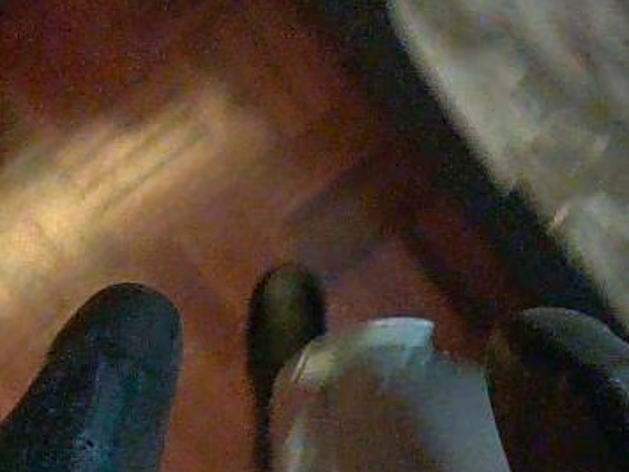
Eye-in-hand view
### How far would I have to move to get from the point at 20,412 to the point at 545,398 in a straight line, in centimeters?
5.9 cm

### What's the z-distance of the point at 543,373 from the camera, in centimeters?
8.6 cm

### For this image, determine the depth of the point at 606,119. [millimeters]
311 mm

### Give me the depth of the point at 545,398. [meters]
0.085 m

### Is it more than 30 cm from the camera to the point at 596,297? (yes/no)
Yes

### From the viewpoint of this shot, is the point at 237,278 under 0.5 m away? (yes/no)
No

